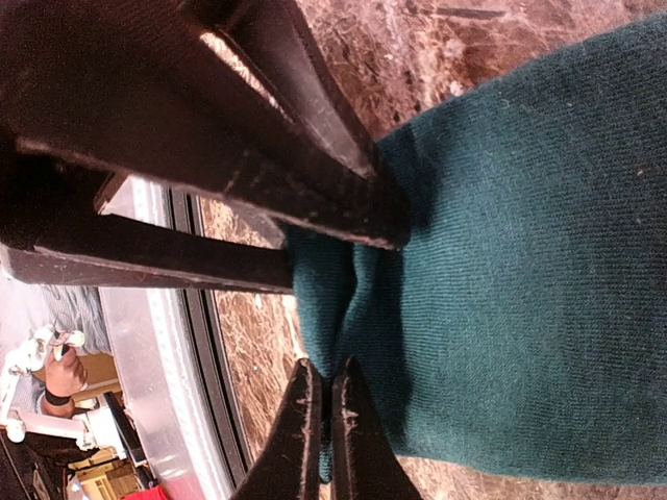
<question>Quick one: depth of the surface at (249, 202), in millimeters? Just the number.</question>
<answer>47</answer>
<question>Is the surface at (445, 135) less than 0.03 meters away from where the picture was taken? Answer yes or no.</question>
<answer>no</answer>
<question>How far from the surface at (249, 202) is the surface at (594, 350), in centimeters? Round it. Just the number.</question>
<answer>6</answer>
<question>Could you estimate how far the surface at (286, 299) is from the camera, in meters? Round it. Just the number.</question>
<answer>0.13</answer>
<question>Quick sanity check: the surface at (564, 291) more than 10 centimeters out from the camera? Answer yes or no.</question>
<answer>no</answer>
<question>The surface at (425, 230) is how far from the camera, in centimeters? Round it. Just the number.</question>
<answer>7</answer>
